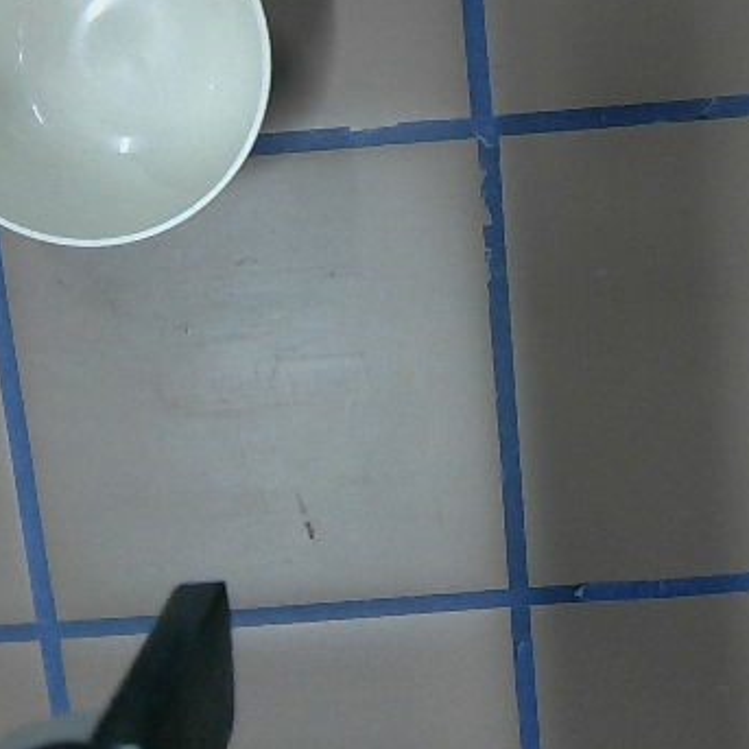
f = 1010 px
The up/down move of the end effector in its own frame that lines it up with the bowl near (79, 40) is 11.2 cm up.
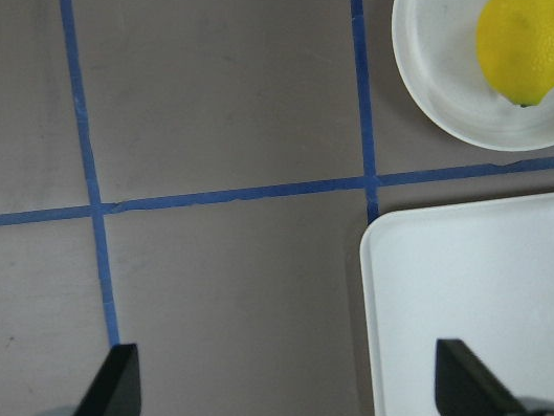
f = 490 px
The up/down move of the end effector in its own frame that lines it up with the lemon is 13.9 cm up.
